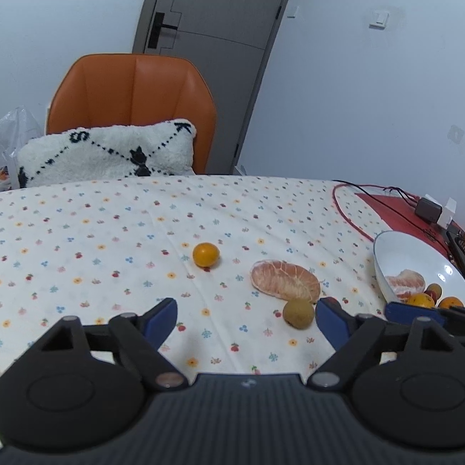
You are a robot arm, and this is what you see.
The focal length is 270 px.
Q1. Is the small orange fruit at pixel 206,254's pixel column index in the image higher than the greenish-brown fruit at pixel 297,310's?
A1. No.

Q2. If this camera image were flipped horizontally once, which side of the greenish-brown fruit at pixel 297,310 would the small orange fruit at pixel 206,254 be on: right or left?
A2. Right.

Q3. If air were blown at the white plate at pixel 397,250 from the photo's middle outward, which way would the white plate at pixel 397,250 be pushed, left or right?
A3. Right.

